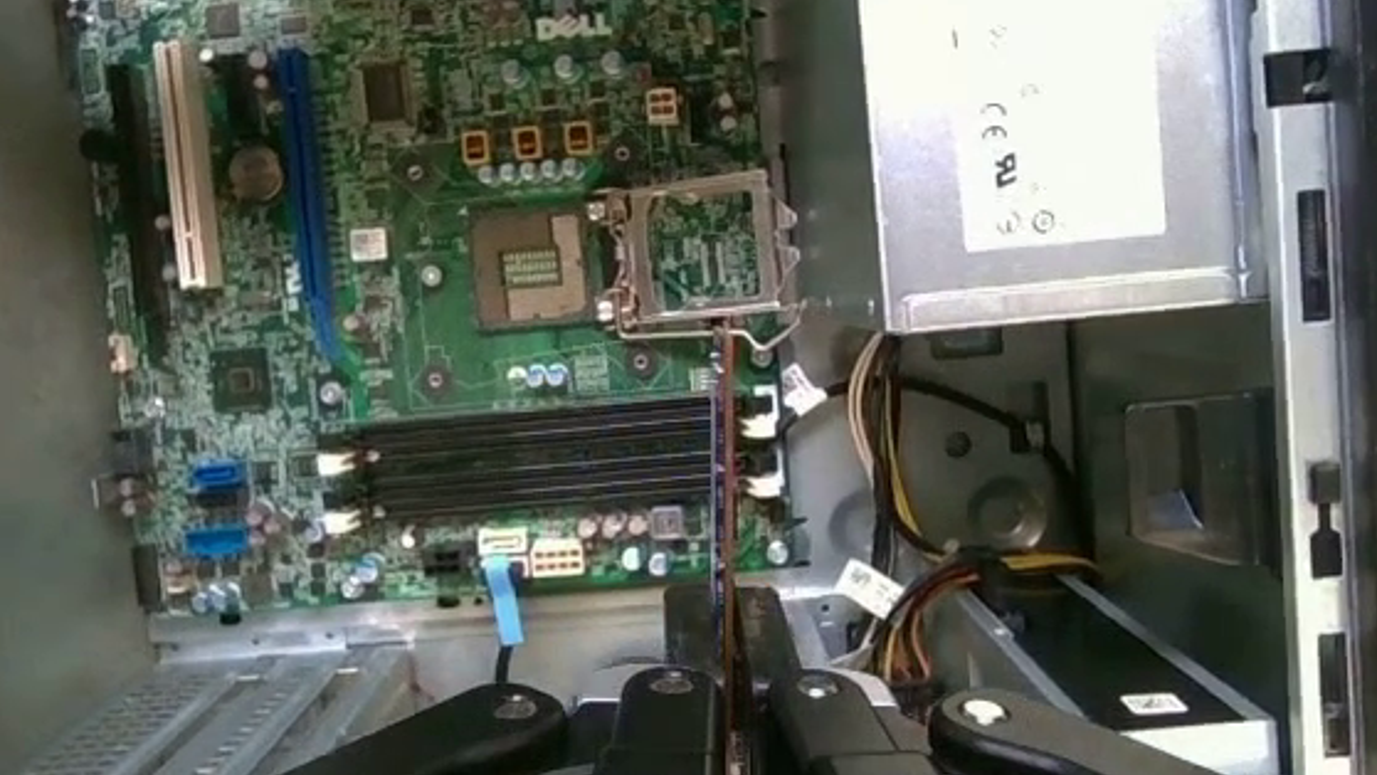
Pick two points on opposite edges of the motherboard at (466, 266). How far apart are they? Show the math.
True size ≈ 24.8 cm
Opposite edges: (106, 285), (786, 250)
Size in the image = √((786 - 106)² + (285 - 250)²) = 681 px
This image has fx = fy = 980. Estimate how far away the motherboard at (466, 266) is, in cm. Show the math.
Depth = focal length × true size / size in the image = 980 × 24.8 / 681 = 35.7 cm
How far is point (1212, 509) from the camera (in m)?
0.21
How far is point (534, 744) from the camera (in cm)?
10.7
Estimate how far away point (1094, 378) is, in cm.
34.1
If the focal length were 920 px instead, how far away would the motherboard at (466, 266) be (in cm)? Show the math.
Depth = focal length × true size / size in the image = 920 × 24.8 / 681 = 33.5 cm
